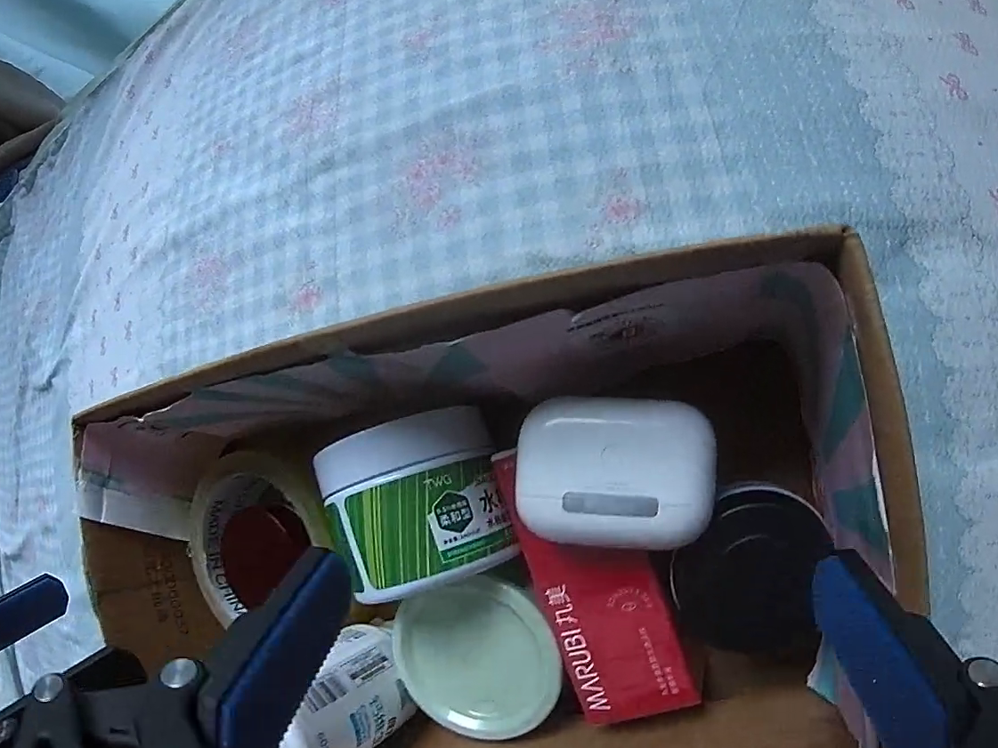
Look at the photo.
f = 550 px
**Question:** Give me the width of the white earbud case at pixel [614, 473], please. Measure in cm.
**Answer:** Something like 5.7 centimeters.

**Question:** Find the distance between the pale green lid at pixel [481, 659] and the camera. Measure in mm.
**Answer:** I'd say 182 millimeters.

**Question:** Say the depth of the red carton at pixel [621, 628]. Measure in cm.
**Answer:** Depth: 16.8 centimeters.

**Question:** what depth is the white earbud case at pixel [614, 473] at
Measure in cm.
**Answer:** 14.9 centimeters, roughly.

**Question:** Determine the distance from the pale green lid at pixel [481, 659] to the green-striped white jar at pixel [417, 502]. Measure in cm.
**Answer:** Roughly 6.4 centimeters in a straight line.

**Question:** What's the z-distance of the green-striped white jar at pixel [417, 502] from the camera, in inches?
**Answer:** It's 6.7 inches away.

